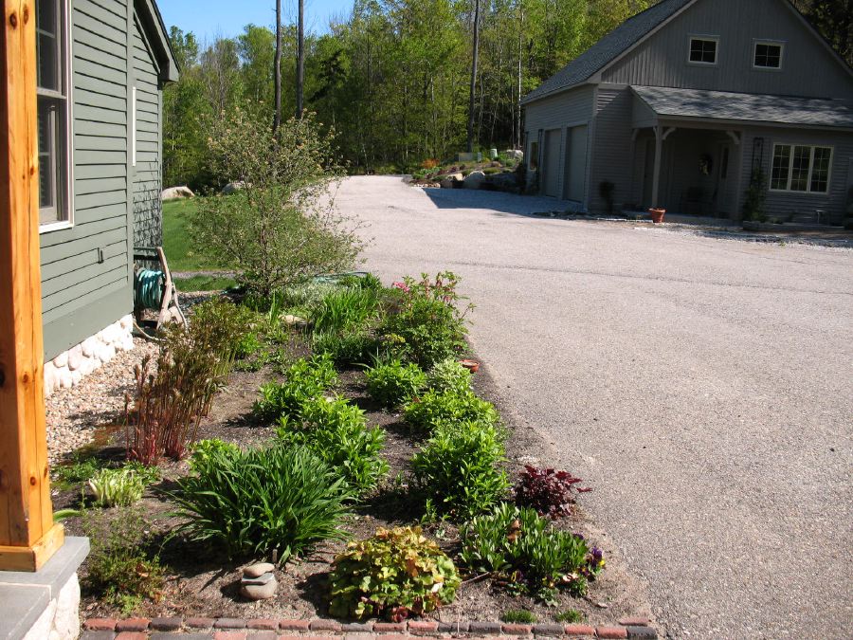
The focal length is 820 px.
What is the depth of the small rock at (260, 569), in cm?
364.8
